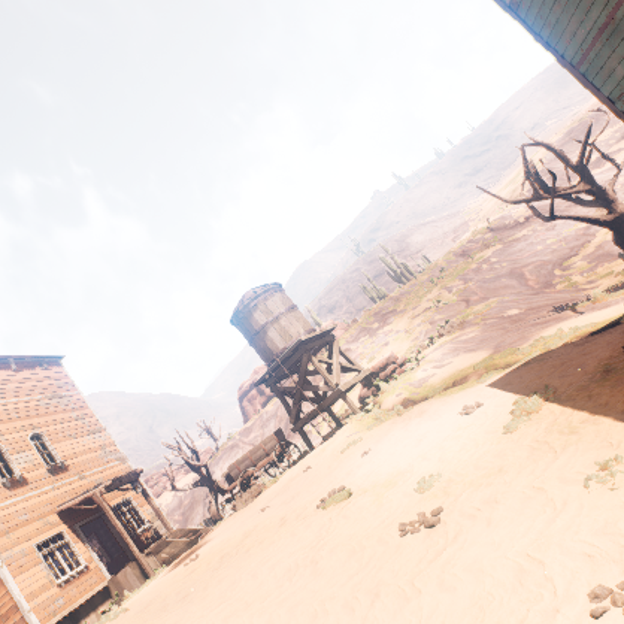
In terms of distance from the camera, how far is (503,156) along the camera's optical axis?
81025mm

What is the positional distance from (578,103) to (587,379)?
83.5 meters

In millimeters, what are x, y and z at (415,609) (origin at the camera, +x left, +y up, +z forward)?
(-1133, -3275, 5039)

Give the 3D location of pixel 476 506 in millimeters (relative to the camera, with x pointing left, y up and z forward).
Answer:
(-2245, -2684, 6406)

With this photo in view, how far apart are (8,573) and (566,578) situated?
51.6 ft

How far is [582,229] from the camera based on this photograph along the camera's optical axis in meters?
28.5

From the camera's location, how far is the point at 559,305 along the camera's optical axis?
757 inches

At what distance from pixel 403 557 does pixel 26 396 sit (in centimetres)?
1875

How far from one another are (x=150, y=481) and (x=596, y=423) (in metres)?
57.1

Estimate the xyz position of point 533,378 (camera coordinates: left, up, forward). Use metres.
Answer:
(-4.81, -1.50, 10.45)

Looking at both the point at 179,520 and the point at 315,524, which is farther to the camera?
the point at 179,520

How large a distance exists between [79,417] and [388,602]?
19.6 m

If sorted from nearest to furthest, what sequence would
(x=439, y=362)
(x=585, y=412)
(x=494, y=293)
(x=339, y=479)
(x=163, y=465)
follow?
(x=585, y=412)
(x=339, y=479)
(x=439, y=362)
(x=494, y=293)
(x=163, y=465)

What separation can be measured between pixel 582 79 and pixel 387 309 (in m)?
26.0

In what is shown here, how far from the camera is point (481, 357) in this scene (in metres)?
15.8

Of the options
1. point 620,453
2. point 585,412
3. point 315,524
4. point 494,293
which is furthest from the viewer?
point 494,293

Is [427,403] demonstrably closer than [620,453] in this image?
No

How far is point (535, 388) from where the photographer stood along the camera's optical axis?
9.76 m

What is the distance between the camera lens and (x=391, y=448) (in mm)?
11885

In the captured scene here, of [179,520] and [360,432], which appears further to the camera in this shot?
[179,520]

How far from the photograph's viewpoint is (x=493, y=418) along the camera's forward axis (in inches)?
371

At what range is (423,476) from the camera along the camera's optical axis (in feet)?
27.7

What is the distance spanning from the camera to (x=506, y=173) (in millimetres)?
75336
